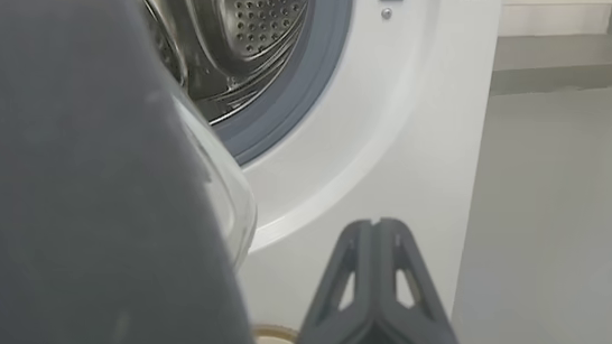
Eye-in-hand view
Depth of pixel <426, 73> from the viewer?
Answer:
0.449 m
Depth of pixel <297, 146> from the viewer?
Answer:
0.487 m
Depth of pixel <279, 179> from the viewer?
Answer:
0.501 m
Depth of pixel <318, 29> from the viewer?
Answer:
0.431 m
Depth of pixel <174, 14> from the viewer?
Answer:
0.710 m
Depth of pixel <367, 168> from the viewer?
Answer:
0.491 m
